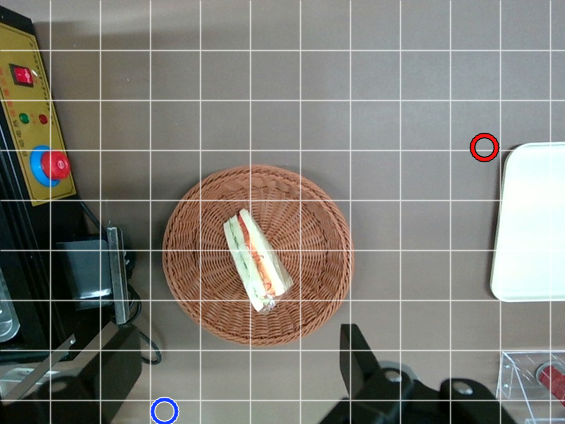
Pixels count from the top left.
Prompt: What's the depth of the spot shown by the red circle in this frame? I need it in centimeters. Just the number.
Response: 52.6

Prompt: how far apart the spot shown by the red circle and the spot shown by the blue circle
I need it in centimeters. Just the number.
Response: 74.3

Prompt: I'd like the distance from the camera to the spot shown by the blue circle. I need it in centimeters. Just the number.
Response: 66.6

